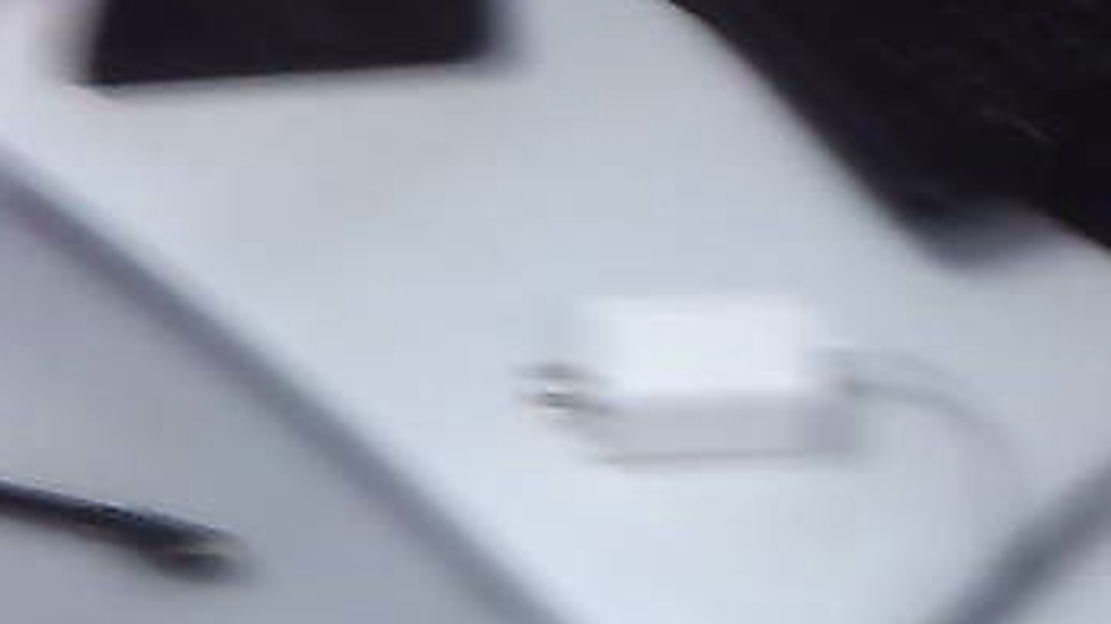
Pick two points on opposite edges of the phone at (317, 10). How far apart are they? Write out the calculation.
Physical size ≈ 15.5 cm
Opposite edges: (90, 25), (493, 0)
Size in pixels = √((493 − 90)² + (25 − 0)²) = 404 px
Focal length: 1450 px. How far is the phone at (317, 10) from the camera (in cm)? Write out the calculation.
Distance = focal length × physical size ÷ size in pixels = 1450 × 15.5 ÷ 404 = 55.6 cm
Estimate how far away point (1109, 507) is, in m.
0.431
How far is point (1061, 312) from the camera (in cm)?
48.8
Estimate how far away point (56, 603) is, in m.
0.453
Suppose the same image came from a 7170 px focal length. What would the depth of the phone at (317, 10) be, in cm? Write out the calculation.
Distance = focal length × physical size ÷ size in pixels = 7170 × 15.5 ÷ 404 = 275.1 cm
